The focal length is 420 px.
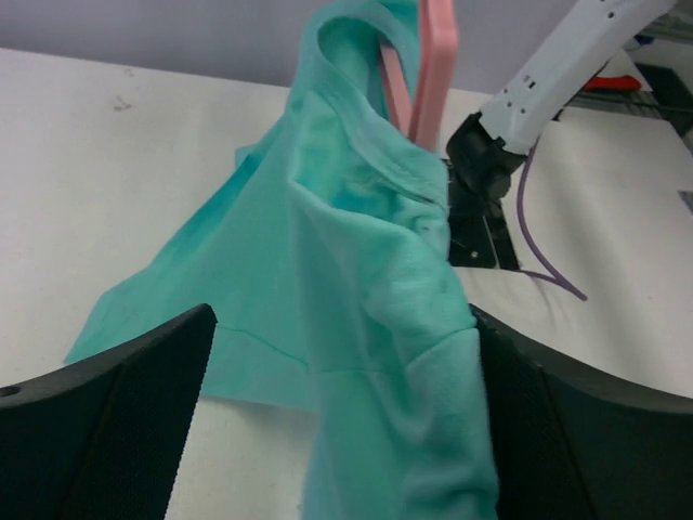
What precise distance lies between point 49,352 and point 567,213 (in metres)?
0.721

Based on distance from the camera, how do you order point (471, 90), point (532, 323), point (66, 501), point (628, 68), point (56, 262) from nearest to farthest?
1. point (66, 501)
2. point (56, 262)
3. point (532, 323)
4. point (471, 90)
5. point (628, 68)

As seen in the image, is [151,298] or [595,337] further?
[595,337]

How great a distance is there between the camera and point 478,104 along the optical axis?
0.788 metres

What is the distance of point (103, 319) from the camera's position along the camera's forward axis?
0.436m

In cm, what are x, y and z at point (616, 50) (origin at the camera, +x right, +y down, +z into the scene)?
(25.1, -20.3, 39.7)

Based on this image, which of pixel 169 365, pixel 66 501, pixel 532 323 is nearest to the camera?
pixel 66 501

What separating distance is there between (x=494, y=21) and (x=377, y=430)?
758 mm

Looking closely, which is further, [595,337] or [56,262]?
[595,337]

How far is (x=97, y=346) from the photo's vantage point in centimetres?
41.7

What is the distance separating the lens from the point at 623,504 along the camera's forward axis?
67 mm

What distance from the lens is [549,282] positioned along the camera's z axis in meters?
0.593

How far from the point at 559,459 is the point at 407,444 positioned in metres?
0.053

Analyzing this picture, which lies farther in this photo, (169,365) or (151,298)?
(151,298)

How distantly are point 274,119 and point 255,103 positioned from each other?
0.153ft

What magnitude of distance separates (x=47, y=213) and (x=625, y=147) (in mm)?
977

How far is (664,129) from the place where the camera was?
0.902m

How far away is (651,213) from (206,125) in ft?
2.483

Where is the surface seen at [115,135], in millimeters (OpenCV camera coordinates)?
(-328, -176, 577)

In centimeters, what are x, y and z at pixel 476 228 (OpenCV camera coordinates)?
(18.0, -5.1, 61.3)

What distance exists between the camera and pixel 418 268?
5.08 inches

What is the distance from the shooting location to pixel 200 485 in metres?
0.377

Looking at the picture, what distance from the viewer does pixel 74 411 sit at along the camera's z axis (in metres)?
0.078
